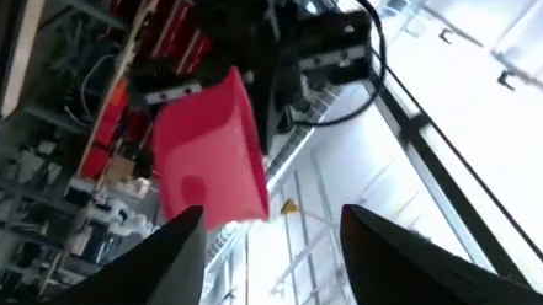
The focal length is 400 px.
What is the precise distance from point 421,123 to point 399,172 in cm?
124.7

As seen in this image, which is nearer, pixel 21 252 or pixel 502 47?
pixel 502 47

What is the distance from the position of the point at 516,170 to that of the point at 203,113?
2.908 m

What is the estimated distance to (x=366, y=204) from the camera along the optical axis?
3.464 meters

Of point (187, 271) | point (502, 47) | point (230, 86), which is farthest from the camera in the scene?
point (502, 47)

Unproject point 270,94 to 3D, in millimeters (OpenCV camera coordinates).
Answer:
(-2, -39, 263)

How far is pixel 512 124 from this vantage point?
9.205 ft

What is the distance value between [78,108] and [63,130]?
13.20 inches

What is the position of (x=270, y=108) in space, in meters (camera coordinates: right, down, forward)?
(-0.002, -0.029, 0.262)

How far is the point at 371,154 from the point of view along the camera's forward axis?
12.052 feet

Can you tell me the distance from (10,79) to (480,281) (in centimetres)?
64.7

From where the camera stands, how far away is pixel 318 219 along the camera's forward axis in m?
3.893

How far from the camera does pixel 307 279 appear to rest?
3.692m

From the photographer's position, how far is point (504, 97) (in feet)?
9.655

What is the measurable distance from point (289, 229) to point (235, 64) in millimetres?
4047

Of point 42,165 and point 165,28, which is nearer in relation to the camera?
point 42,165

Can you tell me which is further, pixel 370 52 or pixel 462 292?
pixel 370 52

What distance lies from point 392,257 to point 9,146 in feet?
13.313

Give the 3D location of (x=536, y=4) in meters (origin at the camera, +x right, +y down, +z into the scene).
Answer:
(1.863, -1.053, 2.990)

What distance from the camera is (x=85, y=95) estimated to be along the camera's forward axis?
342.4 centimetres

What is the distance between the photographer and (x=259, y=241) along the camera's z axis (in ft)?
15.096

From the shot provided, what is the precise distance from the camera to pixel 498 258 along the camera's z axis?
1.447m

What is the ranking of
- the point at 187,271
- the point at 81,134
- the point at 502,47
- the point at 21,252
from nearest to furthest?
the point at 187,271 < the point at 502,47 < the point at 81,134 < the point at 21,252
